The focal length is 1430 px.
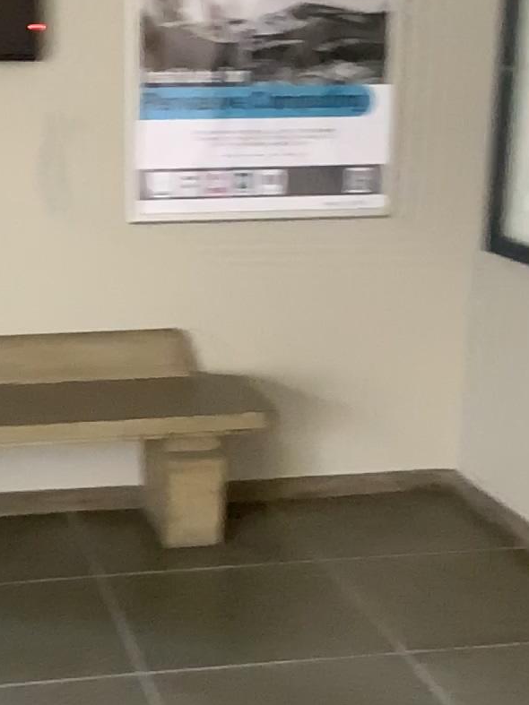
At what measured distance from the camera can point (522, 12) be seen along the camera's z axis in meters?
4.37

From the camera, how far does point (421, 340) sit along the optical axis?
502 cm

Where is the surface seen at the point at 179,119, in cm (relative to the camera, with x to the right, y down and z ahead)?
(-27, -75, 462)

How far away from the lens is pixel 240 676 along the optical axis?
3547 millimetres

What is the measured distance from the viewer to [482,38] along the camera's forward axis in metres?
4.80

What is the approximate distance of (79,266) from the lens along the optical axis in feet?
15.2

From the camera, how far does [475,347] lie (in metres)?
4.81

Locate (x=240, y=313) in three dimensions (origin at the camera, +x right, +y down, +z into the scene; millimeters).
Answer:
(-82, -128, 4831)

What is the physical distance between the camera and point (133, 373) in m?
4.45

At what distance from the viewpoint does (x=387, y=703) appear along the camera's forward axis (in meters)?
3.42

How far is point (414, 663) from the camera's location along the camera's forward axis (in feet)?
12.0
